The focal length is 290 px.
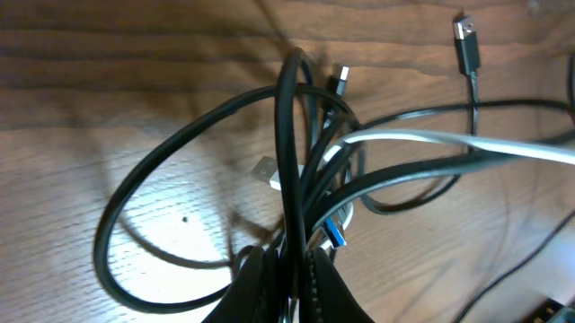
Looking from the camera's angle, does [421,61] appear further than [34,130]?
Yes

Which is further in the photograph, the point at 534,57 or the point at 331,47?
the point at 534,57

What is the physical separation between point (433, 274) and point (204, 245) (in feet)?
0.750

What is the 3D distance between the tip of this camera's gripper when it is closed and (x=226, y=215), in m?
0.073

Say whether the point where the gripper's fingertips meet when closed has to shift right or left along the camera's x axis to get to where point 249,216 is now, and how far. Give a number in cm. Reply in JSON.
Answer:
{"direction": "left", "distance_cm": 2.2}

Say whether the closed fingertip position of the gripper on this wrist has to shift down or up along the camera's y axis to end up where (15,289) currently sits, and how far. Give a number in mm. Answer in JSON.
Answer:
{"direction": "down", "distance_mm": 20}

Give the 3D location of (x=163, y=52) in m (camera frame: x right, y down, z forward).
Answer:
(-0.055, -0.048, 0.126)

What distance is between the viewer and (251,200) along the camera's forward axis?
165mm

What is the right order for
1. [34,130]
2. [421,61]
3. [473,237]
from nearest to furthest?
[34,130] → [421,61] → [473,237]

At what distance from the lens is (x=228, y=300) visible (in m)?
0.062

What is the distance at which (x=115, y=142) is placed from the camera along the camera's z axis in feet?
0.415

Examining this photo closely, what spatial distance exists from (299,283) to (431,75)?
188 millimetres

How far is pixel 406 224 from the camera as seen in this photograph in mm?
238

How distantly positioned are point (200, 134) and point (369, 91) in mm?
108

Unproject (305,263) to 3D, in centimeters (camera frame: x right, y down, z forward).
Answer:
(0.4, 2.8, 8.0)

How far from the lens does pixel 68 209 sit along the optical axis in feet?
0.409

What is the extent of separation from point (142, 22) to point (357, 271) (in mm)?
210

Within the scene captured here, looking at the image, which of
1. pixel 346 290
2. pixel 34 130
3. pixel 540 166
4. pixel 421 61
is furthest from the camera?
pixel 540 166

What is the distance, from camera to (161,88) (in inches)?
5.10

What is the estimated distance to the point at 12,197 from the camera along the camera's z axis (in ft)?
0.376

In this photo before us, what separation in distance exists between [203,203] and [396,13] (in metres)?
0.162

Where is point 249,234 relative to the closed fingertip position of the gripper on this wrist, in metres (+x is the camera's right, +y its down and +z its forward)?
(-0.023, 0.009, 0.075)

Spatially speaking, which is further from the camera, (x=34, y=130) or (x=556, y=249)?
(x=556, y=249)

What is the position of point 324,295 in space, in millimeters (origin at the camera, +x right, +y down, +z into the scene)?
(8, 30, 64)

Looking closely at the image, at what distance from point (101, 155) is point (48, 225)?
0.120 feet

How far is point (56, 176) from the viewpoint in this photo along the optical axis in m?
0.120

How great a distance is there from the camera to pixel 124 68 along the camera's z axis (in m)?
0.121
